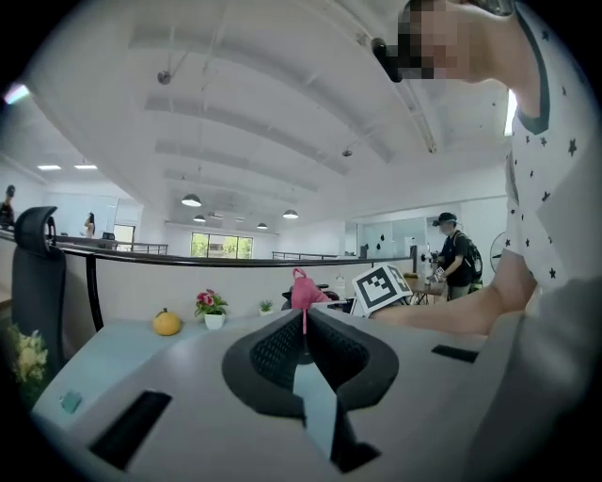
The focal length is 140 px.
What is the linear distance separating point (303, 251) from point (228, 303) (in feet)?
16.78

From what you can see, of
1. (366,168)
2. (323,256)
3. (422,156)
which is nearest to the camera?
(422,156)

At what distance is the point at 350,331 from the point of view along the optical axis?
6.9 cm

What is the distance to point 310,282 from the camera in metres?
0.35

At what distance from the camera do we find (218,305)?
1.491 ft

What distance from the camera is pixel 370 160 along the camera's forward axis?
135.33 inches

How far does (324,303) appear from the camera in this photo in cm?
27.0

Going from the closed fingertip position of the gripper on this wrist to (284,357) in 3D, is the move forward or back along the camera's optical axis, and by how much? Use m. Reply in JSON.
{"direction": "back", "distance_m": 0.035}

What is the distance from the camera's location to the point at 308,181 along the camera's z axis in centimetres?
486.8

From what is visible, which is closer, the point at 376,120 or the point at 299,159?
the point at 376,120

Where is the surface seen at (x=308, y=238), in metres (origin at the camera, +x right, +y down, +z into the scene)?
(0.299, -0.021, 5.630)

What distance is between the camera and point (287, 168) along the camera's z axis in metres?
4.16

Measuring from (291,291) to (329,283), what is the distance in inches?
22.86

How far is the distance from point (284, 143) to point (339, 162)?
1736 millimetres

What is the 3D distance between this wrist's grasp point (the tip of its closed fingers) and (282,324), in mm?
35

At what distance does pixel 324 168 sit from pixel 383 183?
1803 millimetres

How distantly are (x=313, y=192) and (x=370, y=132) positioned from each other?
10.256ft

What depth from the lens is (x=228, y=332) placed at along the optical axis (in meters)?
0.07

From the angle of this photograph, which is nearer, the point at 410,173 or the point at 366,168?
the point at 410,173

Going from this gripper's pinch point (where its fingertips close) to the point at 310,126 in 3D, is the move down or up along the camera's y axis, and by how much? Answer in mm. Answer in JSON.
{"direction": "up", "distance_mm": 2485}

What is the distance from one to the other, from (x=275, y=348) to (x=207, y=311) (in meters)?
0.52

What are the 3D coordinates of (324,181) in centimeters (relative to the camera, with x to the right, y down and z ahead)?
(83.8, -207.3, 482.2)

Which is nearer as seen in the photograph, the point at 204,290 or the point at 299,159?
the point at 204,290

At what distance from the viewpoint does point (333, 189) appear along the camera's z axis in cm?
487.0

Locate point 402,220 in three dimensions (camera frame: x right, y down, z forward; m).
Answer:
(3.527, -0.647, 4.354)

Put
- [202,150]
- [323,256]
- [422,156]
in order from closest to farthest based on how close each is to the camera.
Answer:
[422,156], [202,150], [323,256]

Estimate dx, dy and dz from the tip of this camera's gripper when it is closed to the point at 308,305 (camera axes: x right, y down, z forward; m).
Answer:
(0.010, 0.103, 0.205)
